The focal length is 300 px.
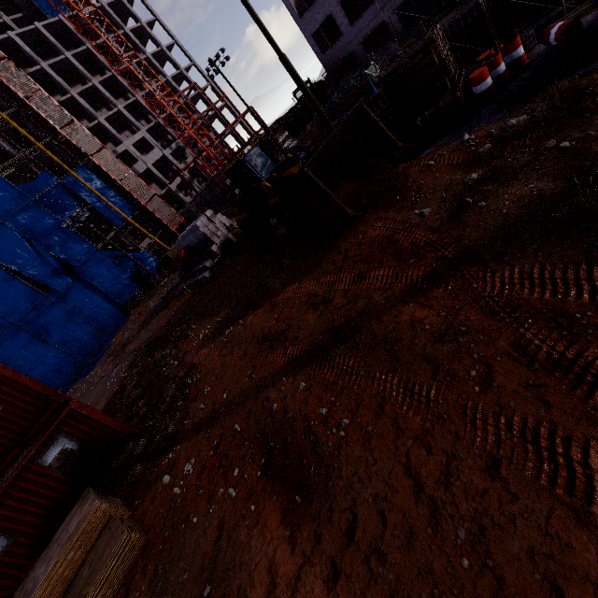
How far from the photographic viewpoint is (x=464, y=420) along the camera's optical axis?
425 cm

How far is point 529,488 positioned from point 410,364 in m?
2.35

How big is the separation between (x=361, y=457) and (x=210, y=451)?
4.72 metres

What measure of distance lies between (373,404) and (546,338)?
2805mm

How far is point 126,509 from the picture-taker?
8188mm

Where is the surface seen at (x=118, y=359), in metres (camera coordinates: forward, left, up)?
(25.14, 15.20, -5.07)

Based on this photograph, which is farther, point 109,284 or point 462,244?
point 109,284

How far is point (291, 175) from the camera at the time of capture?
11570mm

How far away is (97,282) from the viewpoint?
37469 mm

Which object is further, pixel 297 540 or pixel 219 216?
pixel 219 216

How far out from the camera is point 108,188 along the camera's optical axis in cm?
4022

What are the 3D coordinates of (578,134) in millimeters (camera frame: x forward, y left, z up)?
(6324, -5919, 3488)

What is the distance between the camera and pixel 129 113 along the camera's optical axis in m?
49.6

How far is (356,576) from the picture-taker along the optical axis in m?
3.90

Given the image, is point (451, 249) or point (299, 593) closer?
point (299, 593)

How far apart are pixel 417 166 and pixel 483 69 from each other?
12.1 ft

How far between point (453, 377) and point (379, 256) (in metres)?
4.43

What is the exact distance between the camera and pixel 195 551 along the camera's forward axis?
19.3ft

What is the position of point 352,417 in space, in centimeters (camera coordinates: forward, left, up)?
(554, -100, -219)

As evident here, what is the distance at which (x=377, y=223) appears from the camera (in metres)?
9.30

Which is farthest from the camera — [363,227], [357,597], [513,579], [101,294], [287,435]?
[101,294]

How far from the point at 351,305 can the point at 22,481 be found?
468 inches

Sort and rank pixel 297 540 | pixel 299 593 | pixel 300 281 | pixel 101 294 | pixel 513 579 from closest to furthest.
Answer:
pixel 513 579 → pixel 299 593 → pixel 297 540 → pixel 300 281 → pixel 101 294
